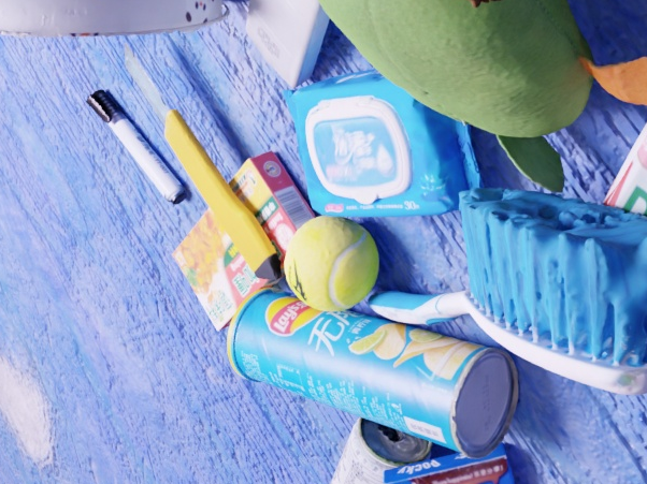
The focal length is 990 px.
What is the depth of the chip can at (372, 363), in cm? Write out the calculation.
Edges: (235, 317), (513, 414)
Physical size across the line of sight ≈ 20.3 cm
Size in pixels = √((513 − 235)² + (414 − 317)²) = 294 px
Depth = focal length × physical size / size in pixels = 990 × 20.3 / 294 = 68.4 cm
